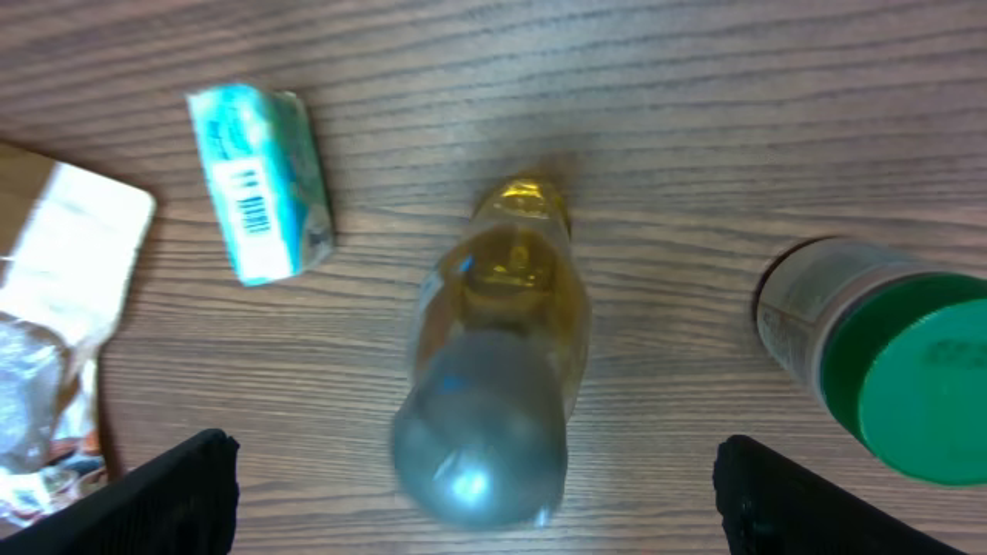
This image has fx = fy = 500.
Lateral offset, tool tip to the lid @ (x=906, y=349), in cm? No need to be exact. 13 cm right
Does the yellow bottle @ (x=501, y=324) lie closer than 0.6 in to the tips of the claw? No
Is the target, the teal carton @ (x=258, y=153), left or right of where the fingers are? Left
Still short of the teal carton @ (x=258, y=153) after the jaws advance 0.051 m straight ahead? Yes
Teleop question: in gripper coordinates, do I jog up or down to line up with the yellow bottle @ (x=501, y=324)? Up
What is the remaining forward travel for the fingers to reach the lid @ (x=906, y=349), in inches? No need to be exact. 2 in
